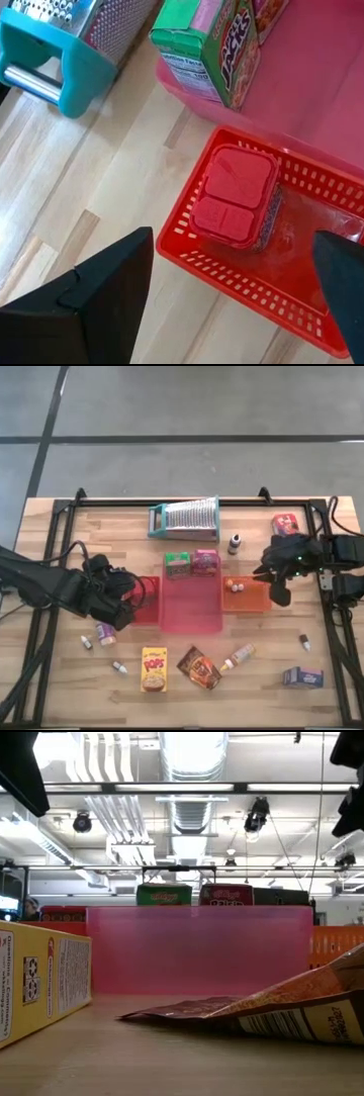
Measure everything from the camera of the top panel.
to reach the red basket at (x=211, y=276) the gripper should move how much each direction in its frame
(Unit: cm)
=> Left: 0 cm, down: 9 cm and forward: 11 cm
Sighting down the gripper, is the red container at (x=231, y=196) within 1 cm of that line?
=> No
Would moving the gripper 5 cm in its pointing direction leave it still before the red container at (x=231, y=196)?
=> Yes
